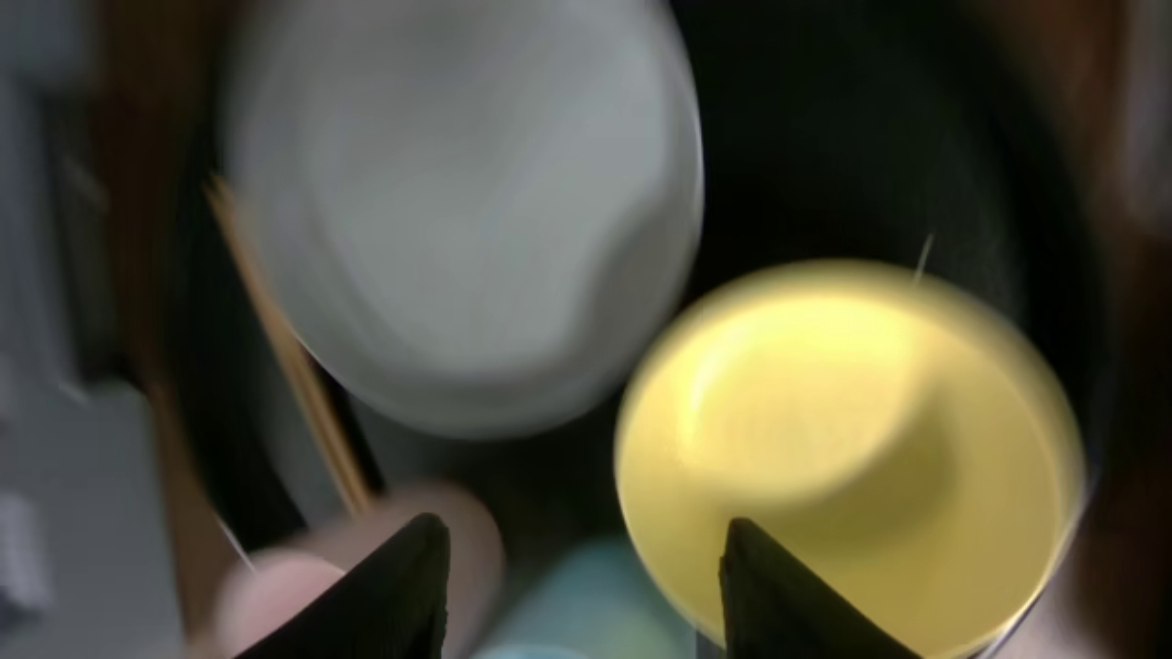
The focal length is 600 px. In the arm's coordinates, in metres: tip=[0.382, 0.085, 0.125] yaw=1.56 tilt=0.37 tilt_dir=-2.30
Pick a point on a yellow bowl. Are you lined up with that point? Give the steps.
Yellow bowl: at (848, 412)
Going straight down, the gripper lands at: (671, 382)
Gap right in the image ≈ 0.057 m
Gap up in the image ≈ -0.013 m
Image right, in the arm's axes = (cos(yaw), sin(yaw)) = (cos(1.56), sin(1.56)) = (0.011, 1.000)
Image up, in the arm's axes = (-sin(yaw), cos(yaw)) = (-1.000, 0.011)
Move = gap right · image right + gap up · image up = 0.057 · (0.011, 1.000) + (-0.013) · (-1.000, 0.011) = (0.014, 0.057) m
New position = tip + move = (0.382, 0.085) + (0.014, 0.057) = (0.396, 0.142) m
Length of the move = √(0.014² + 0.057²) = 0.059 m
Lined up (within 0.02 m)? 0.059 ≥ 0.02, so no
